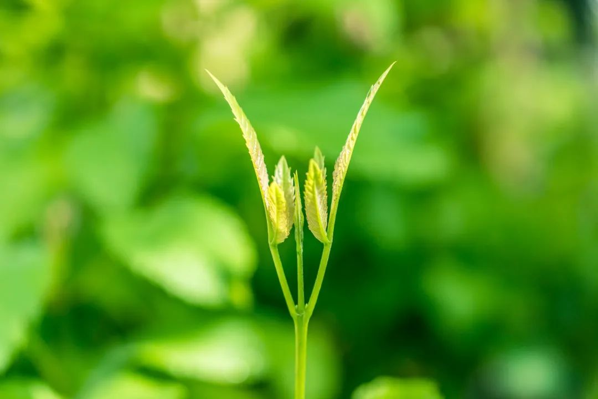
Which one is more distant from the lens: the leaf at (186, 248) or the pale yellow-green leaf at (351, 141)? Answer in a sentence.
Of the leaf at (186, 248) and the pale yellow-green leaf at (351, 141), the more distant from the viewpoint is the leaf.
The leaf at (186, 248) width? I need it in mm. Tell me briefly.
Width-wise, the leaf at (186, 248) comes in at 29mm.
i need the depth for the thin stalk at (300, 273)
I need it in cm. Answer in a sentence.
Along the camera's viewing axis, the thin stalk at (300, 273) is 15cm out.
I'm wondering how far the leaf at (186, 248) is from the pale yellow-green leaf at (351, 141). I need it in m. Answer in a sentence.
From the pale yellow-green leaf at (351, 141) to the leaf at (186, 248) it is 0.13m.
